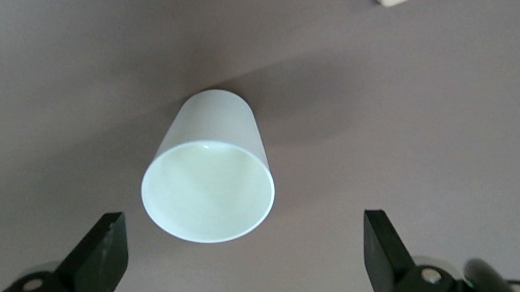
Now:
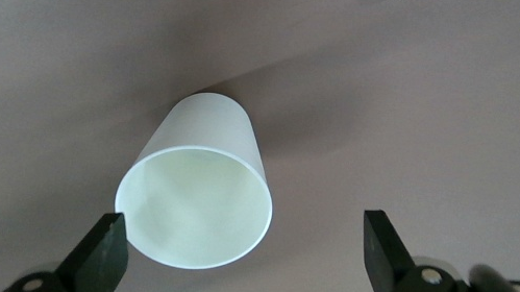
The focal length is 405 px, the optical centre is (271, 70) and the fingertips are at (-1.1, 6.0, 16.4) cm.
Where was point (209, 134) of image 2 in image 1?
[220, 129]
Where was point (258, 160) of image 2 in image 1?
[262, 150]
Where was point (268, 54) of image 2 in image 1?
[269, 55]
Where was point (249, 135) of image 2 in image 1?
[253, 128]
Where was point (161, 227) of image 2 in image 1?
[179, 209]
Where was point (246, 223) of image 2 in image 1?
[251, 205]
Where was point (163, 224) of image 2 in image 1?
[180, 207]
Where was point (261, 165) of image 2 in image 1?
[264, 154]
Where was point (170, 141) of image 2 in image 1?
[186, 136]
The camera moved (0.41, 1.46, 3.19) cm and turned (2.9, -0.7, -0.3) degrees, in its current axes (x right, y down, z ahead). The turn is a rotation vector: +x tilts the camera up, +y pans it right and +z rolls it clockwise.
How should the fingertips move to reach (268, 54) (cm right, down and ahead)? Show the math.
Same point in image 1: (269, 55)
Lens distortion: small
Without the rotation = (269, 55) rotated by (-2.9, 0.7, 0.3) degrees = (274, 76)
Disparity in y = 76 - 54 = 22 px
Pixels from centre = 76 - 70 = 6 px
Depth = (focal length × move down - pixels from centre × move ahead) / disparity = (405 × 1.46 - 6 × 3.19) / 22 = (591.3 - 19.14) / 22 = 572.16 / 22 = 26.0 cm
Right of the camera = (x - centre x) × depth / focal length = (268 - 271) × 26.0 / 405 = -0.2 cm
Down from the camera = (y - centre y) × depth / focal length = (54 - 70) × 26.0 / 405 = -1.0 cm
Offset = (right, down, depth) - fingertips = (-0.2, -1.0, 26.0) - (-1.1, 6.0, 16.4) = (0.9, -7.0, 9.6) cm
Between the fingers? no
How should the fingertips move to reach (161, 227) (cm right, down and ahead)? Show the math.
Same point in image 1: (179, 209)
Lens distortion: small
Without the rotation = (179, 209) rotated by (-2.9, 0.7, 0.3) degrees = (182, 231)
Disparity in x = 182 - 161 = 21 px
Pixels from centre = 182 - 271 = -89 px
Depth = (focal length × move right - pixels from centre × move ahead) / disparity = (405 × 0.41 - (-89) × 3.19) / 21 = (166.05 - (-283.91)) / 21 = 449.96 / 21 = 21.4 cm
Right of the camera = (x - centre x) × depth / focal length = (161 - 271) × 21.4 / 405 = -5.8 cm
Down from the camera = (y - centre y) × depth / focal length = (227 - 70) × 21.4 / 405 = 8.3 cm
Offset = (right, down, depth) - fingertips = (-5.8, 8.3, 21.4) - (-1.1, 6.0, 16.4) = (-4.7, 2.3, 5.0) cm
Between the fingers? no
